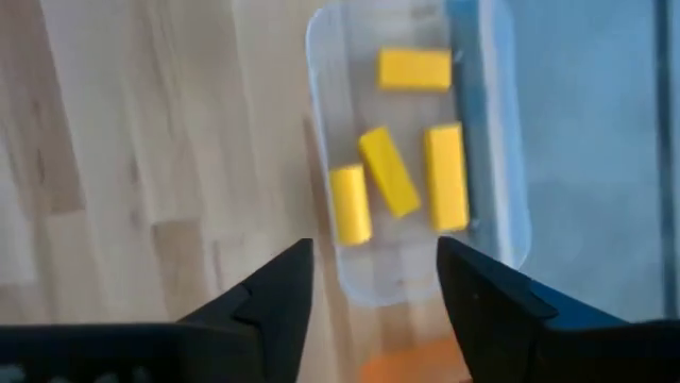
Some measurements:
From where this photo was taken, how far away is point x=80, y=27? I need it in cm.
It's about 25.7 cm away.
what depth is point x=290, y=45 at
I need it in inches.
Estimated at 11.2 in.
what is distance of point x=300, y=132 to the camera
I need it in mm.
Roughly 293 mm.
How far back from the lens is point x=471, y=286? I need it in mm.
Looks like 81 mm.
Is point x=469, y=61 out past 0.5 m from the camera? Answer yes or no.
No.
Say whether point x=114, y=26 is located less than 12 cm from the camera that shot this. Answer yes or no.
No.
